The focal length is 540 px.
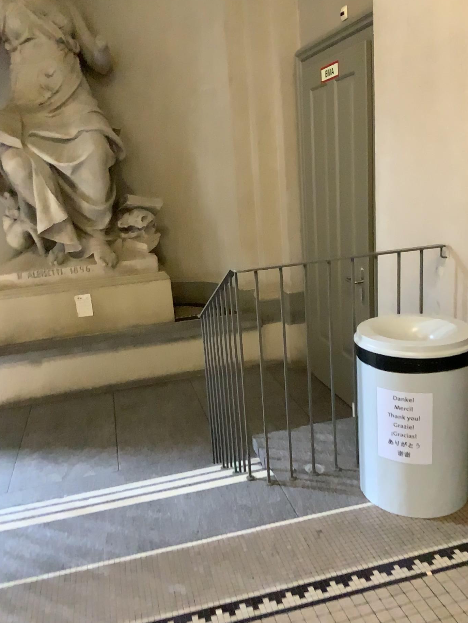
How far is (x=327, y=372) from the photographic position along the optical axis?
4503 mm

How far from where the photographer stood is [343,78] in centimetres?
363

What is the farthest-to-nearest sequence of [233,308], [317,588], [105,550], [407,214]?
1. [407,214]
2. [233,308]
3. [105,550]
4. [317,588]

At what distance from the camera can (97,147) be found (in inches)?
182

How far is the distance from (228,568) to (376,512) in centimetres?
66

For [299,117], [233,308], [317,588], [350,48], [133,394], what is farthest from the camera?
[133,394]

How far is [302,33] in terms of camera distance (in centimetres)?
431

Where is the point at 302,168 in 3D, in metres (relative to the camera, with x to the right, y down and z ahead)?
(0.56, -1.18, 4.48)

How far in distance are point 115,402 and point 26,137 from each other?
91.3 inches

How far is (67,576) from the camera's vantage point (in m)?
2.01

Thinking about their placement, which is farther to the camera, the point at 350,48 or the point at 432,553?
the point at 350,48

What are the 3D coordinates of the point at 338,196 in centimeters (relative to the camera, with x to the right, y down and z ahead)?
(76, -84, 395)

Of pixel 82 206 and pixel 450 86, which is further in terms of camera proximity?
pixel 82 206

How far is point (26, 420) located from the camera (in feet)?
14.7

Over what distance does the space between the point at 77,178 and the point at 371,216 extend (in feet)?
8.29

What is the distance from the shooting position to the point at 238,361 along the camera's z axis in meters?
2.42

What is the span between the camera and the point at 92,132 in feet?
15.1

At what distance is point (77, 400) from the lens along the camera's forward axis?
15.7ft

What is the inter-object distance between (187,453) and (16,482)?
1.12m

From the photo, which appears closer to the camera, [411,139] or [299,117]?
[411,139]

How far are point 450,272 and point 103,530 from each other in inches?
72.2

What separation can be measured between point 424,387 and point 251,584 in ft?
3.08

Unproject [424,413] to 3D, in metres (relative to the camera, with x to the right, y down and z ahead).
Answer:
(0.72, 0.38, 2.06)
